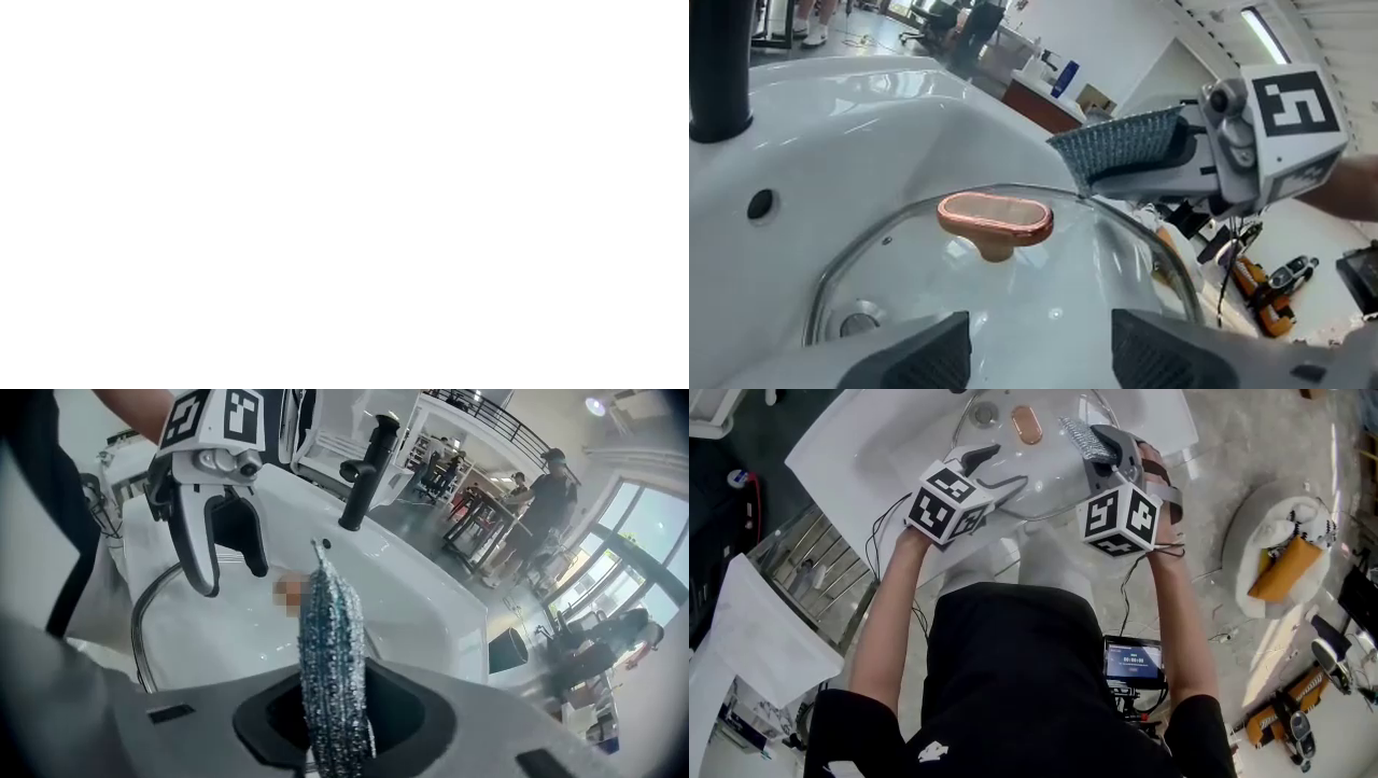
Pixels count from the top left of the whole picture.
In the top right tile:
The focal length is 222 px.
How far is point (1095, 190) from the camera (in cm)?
18.2
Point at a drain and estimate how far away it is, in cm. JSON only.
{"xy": [855, 320], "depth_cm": 14.5}
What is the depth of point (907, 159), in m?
0.238
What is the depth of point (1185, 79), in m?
3.001
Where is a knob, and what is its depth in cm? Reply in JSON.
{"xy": [995, 218], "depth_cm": 12.3}
